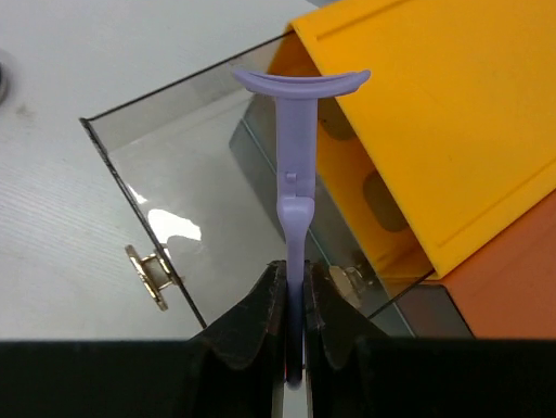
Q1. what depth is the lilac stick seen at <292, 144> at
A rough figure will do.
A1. Roughly 0.11 m.

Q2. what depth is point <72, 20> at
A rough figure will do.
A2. Roughly 0.43 m.

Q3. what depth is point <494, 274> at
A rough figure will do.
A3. Roughly 0.24 m.

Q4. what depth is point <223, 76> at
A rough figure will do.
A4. Roughly 0.24 m.

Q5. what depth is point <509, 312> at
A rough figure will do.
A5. Roughly 0.24 m.

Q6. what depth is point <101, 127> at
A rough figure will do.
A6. Roughly 0.21 m.

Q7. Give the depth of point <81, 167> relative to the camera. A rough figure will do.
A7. About 0.41 m.

